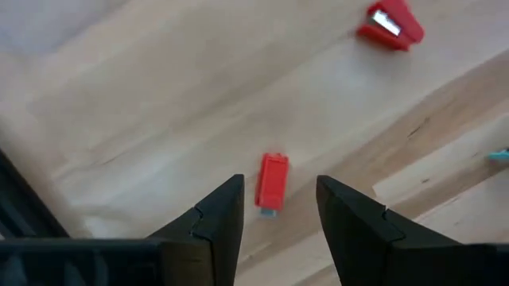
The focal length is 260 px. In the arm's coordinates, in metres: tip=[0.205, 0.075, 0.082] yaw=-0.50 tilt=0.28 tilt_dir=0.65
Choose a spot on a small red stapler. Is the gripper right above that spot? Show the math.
Small red stapler: at (271, 183)
Where the gripper would land: (258, 161)
Error right in the image ≈ 0.008 m
Error up in the image ≈ -0.013 m
Image right, in the arm's axes = (cos(yaw), sin(yaw)) = (cos(-0.50), sin(-0.50)) = (0.878, -0.479)
Image up, in the arm's axes = (-sin(yaw), cos(yaw)) = (0.479, 0.878)
Move = error right × image right + error up × image up = 0.008 × (0.878, -0.479) + (-0.013) × (0.479, 0.878) = (0.001, -0.015) m
Goal = tip + move = (0.205, 0.075) + (0.001, -0.015) = (0.206, 0.060) m
Distance to move = √(0.001² + (-0.015)²) = 0.015 m
Lined up (within 0.02 m)? 0.015 < 0.02, so yes
